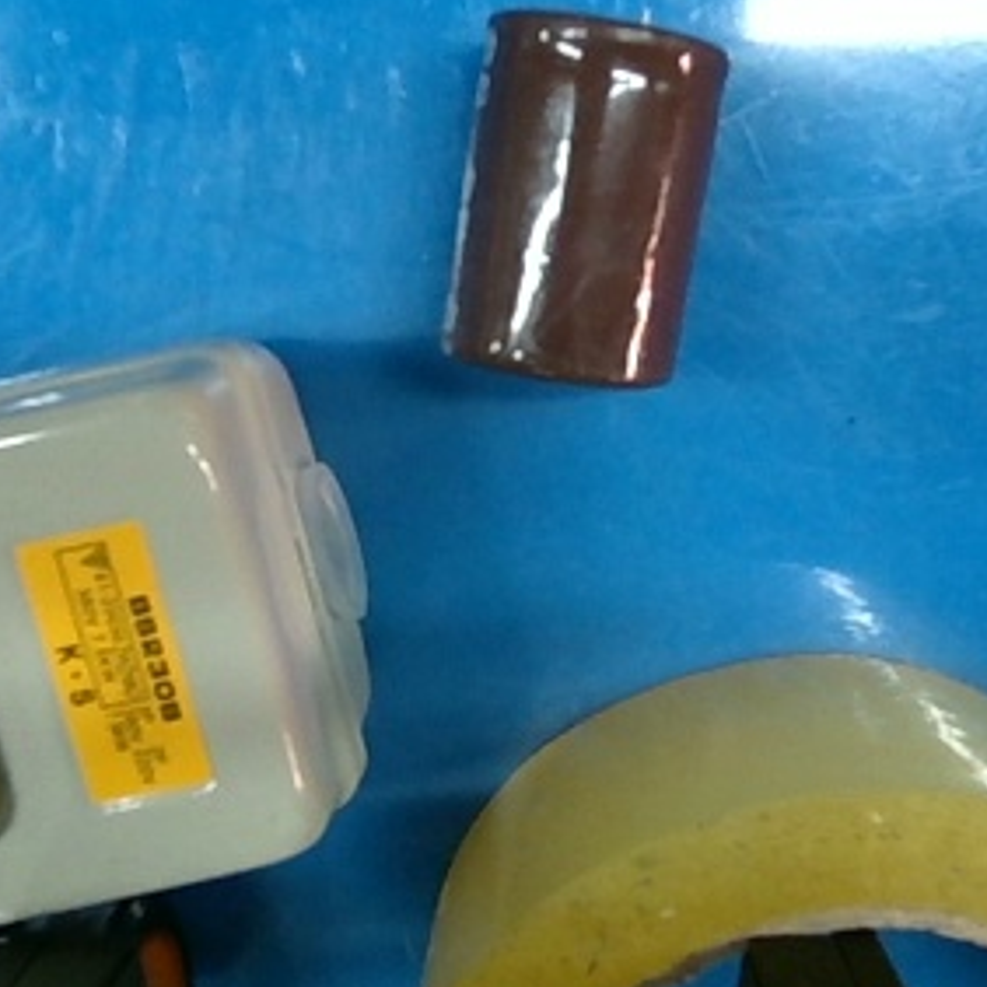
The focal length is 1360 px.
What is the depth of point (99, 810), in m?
0.15
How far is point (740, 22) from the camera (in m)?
0.18
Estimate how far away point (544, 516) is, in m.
0.19
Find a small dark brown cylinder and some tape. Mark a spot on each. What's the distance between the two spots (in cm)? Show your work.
Small dark brown cylinder: pixel (600, 110), depth ~ 15.9 cm
Tape: pixel (792, 792), depth ~ 15.4 cm
Difference in the image plane ~ 8.2 cm
Depth difference = 15.9 - 15.4 = 0.5 cm
Distance = sqrt(difference in the image plane**2 + depth difference**2) = sqrt(8.2**2 + 0.5**2) = 8.2 cm
